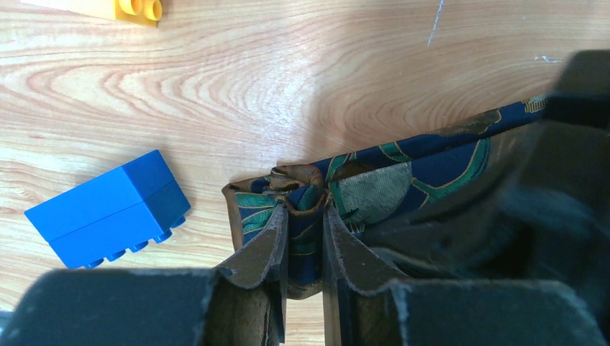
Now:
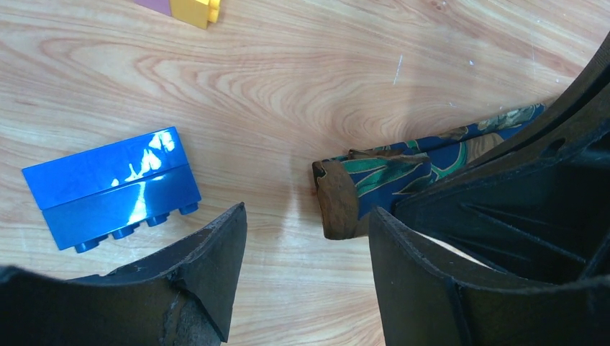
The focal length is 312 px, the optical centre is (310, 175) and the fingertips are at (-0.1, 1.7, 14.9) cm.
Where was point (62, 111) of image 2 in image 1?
[62, 140]
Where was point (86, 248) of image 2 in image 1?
[94, 266]
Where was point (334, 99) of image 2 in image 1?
[329, 85]
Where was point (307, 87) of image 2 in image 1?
[289, 75]
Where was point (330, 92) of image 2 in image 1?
[323, 76]
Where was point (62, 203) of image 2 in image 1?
[63, 235]
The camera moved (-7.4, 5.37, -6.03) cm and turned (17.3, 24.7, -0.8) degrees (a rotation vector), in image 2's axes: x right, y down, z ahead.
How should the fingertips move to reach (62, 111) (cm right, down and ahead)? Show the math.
In image 1: (62, 140)
Lens distortion: small
With the camera's turn undone = (62, 140) rotated by (-17.3, -24.7, 0.8) degrees = (-313, 239)
Parallax in x = -313 − 62 = -375 px
Pixels from centre = -313 − 310 = -623 px
Depth = (focal length × move right − pixels from centre × move ahead) / parallax = (312 × (-7.4) − (-623) × (-6.03)) / (-375) = (-2308.8 − 3756.69) / (-375) = -6065.49 / (-375) = 16.2 cm
Right of the camera ≈ -13.1 cm
Down from the camera ≈ -3.4 cm
From the fingertips = (right, down, depth) − fingertips = (-13.1, -3.4, 16.2) − (-0.1, 1.7, 14.9) = (-13.0, -5.1, 1.3) cm
If I closed now, would that point be between the fingertips? no
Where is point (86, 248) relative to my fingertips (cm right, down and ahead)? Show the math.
In image 1: (94, 266)
Lens distortion: small
With the camera's turn undone = (94, 266) rotated by (-17.3, -24.7, 0.8) degrees = (-336, 496)
Parallax in x = -336 − 86 = -422 px
Pixels from centre = -336 − 310 = -646 px
Depth = (focal length × move right − pixels from centre × move ahead) / parallax = (312 × (-7.4) − (-646) × (-6.03)) / (-422) = (-2308.8 − 3895.38) / (-422) = -6204.18 / (-422) = 14.7 cm
Right of the camera ≈ -10.7 cm
Down from the camera ≈ 3.5 cm
From the fingertips = (right, down, depth) − fingertips = (-10.7, 3.5, 14.7) − (-0.1, 1.7, 14.9) = (-10.6, 1.8, -0.2) cm
If I closed now, would that point be between the fingertips? no
